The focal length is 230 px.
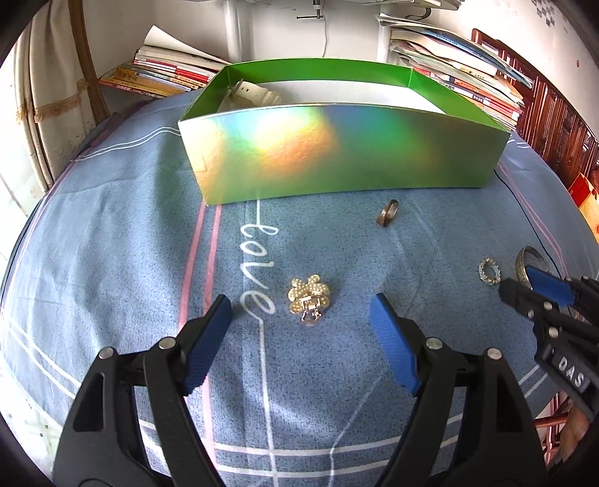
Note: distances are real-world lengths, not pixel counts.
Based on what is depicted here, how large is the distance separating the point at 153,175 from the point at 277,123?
0.15 metres

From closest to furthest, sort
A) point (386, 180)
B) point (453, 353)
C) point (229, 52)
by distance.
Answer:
point (453, 353) < point (386, 180) < point (229, 52)

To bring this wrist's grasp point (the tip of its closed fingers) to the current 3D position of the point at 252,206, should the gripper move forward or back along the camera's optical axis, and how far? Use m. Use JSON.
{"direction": "forward", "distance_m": 0.038}

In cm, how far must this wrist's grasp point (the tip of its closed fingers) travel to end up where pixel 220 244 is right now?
6.3

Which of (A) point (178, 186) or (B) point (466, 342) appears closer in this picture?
(B) point (466, 342)

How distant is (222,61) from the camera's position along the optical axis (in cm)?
34.2

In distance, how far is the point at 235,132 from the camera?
12.1 cm

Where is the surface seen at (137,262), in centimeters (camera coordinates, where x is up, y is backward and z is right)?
(-1.8, -13.7, -11.7)

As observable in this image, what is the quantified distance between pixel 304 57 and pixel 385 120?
50.7cm

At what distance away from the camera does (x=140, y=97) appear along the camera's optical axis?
0.34m

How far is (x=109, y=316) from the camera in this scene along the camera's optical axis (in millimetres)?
110

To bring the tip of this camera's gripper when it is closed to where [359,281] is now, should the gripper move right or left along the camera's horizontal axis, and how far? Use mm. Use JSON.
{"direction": "right", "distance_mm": 36}

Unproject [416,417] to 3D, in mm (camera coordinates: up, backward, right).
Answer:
(-47, -40, 30)

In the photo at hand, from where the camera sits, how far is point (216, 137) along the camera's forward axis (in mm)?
121

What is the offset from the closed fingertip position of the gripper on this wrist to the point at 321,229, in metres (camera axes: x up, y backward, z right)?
(0.041, -0.024, 0.015)

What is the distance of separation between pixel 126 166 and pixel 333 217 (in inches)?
10.13

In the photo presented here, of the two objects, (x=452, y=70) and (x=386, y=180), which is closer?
(x=386, y=180)

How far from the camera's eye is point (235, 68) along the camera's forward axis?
0.766 feet

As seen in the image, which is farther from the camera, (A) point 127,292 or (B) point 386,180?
(B) point 386,180

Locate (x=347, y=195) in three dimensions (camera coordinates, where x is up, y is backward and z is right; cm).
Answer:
(3.3, -17.3, 3.7)

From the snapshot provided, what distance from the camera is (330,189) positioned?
0.17 m

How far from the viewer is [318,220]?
15.9cm

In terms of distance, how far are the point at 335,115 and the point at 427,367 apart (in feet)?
0.43

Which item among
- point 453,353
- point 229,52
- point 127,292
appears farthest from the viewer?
point 229,52

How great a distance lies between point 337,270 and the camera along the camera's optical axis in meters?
0.14

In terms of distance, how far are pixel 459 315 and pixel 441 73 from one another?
1.403ft

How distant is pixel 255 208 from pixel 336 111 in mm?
89
